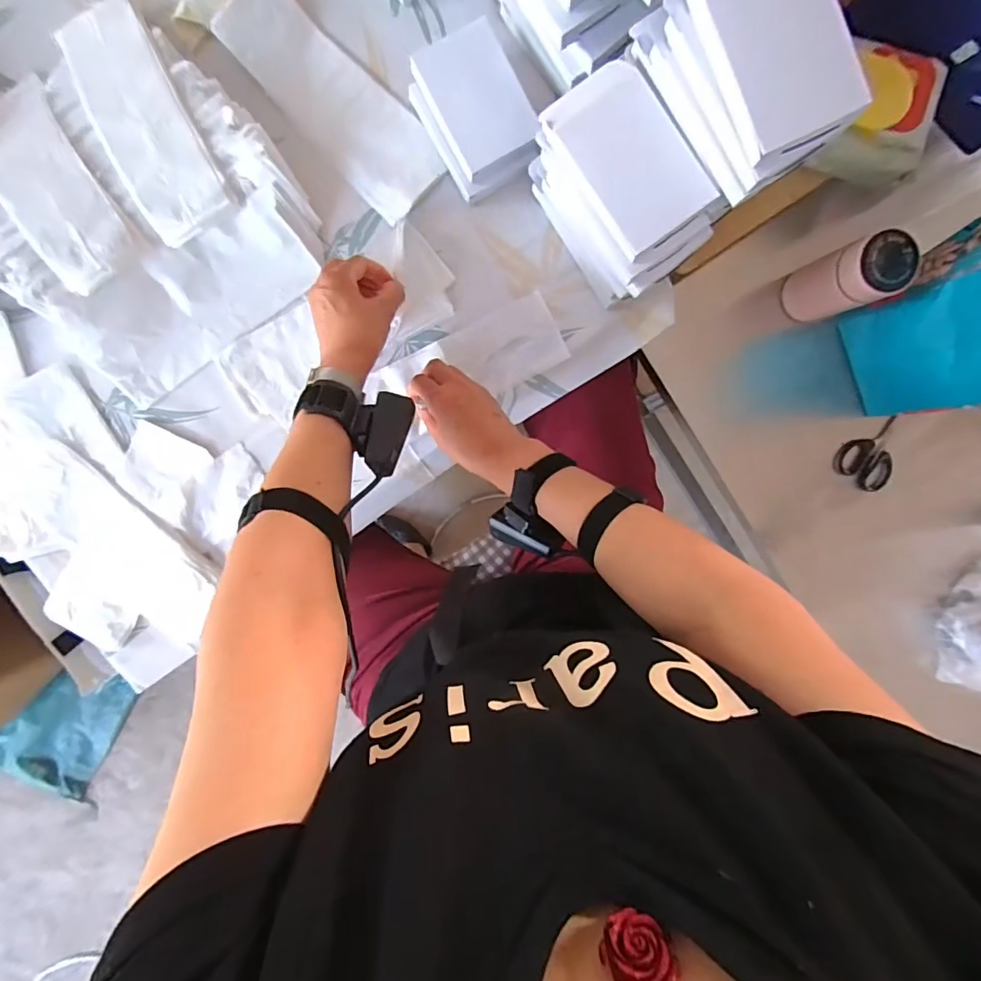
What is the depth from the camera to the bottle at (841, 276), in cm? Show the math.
Edge pixels: (781, 309), (920, 250)
Actual size across the line of sight: about 16.3 cm
Apparent size = sqrt((920 - 781)^2 + (309 - 250)^2) = 151 px
Focal length: about 500 px
Distance from the camera = focal length * actual size / apparent size = 500 * 16.3 / 151 = 54.0 cm
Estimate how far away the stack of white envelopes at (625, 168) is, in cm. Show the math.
Edge pixels: (561, 96), (674, 270)
Actual size across the line of sight: about 19.9 cm
Apparent size = sqrt((674 - 561)^2 + (270 - 96)^2) = 207 px
Distance from the camera = focal length * actual size / apparent size = 500 * 19.9 / 207 = 48.1 cm
